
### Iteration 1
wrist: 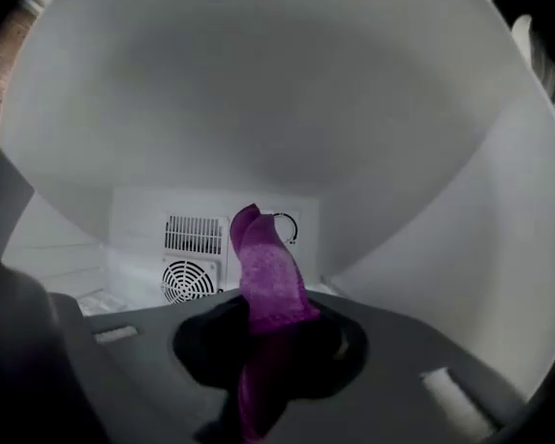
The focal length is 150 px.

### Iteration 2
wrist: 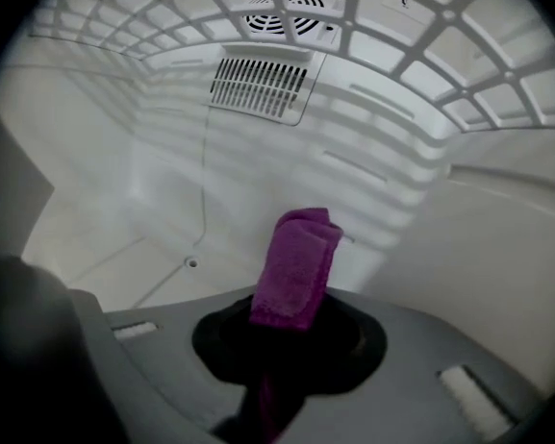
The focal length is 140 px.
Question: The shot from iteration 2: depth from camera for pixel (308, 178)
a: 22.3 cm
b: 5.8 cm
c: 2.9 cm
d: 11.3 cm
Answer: d

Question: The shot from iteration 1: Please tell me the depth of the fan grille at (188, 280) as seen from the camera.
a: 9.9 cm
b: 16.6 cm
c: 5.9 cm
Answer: b

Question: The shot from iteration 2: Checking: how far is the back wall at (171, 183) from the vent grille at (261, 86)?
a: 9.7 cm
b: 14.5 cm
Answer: b

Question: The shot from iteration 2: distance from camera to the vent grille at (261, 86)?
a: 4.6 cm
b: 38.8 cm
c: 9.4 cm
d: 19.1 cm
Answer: c

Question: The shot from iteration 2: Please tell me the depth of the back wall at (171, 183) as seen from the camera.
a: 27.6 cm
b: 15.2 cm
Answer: b

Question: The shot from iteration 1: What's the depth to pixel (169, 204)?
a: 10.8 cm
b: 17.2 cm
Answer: b

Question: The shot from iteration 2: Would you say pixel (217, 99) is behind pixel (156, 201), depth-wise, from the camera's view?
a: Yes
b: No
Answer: b

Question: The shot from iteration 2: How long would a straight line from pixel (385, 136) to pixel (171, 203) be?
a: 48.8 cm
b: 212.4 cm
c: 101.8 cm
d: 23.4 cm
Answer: d

